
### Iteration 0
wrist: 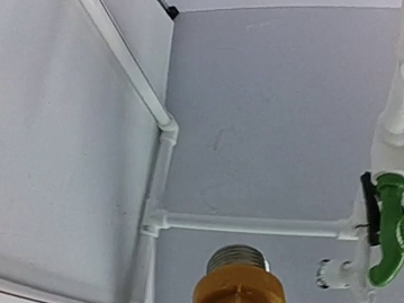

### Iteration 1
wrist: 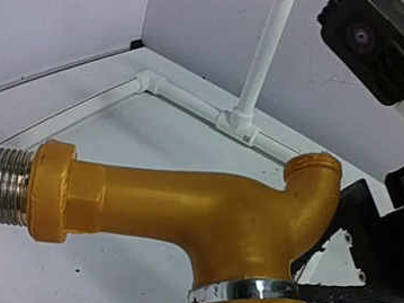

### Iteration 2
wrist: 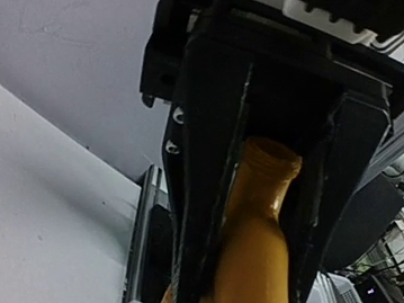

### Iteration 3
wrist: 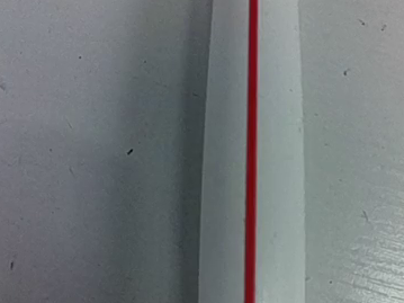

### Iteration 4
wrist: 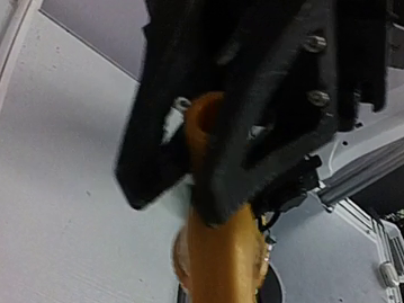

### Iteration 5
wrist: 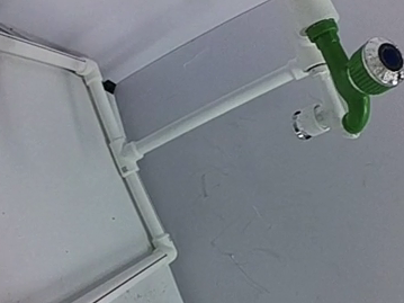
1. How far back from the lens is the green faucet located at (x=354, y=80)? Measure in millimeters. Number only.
266
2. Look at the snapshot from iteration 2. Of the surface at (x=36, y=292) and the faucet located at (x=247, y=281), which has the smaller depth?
faucet located at (x=247, y=281)
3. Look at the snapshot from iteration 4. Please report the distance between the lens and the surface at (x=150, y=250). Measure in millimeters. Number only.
414
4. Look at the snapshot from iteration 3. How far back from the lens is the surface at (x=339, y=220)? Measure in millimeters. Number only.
101
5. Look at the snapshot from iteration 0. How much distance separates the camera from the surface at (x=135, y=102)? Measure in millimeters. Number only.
670
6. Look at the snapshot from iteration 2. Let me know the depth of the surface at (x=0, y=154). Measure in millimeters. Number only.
487
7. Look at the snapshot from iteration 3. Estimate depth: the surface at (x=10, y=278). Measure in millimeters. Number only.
112
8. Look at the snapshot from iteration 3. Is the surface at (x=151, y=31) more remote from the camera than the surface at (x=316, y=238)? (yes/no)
Yes
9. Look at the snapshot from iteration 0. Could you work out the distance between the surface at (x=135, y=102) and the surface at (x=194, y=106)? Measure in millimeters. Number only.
169
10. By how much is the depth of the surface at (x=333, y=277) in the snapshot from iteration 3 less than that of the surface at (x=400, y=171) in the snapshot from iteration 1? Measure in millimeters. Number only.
78
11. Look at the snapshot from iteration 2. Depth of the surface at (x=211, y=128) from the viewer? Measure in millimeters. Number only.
107
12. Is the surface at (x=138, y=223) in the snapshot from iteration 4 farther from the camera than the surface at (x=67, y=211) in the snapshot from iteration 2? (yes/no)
No
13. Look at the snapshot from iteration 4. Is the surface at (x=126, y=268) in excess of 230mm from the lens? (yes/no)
Yes
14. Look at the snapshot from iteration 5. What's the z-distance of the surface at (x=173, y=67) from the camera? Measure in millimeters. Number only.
811
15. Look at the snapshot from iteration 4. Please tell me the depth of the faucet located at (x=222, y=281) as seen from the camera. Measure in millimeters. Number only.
95
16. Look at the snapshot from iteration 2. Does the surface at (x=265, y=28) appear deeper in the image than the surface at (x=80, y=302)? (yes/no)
No
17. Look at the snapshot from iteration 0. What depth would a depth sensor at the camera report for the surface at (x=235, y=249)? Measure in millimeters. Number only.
116
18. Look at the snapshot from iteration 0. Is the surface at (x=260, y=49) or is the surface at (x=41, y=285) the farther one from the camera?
surface at (x=260, y=49)
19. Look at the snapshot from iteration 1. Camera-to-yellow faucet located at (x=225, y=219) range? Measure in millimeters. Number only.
93
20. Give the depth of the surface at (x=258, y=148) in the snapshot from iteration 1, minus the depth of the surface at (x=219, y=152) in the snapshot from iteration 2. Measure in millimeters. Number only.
484
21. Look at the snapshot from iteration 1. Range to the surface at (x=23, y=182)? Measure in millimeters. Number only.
88
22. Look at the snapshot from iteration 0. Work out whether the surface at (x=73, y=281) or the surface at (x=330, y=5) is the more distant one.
surface at (x=330, y=5)
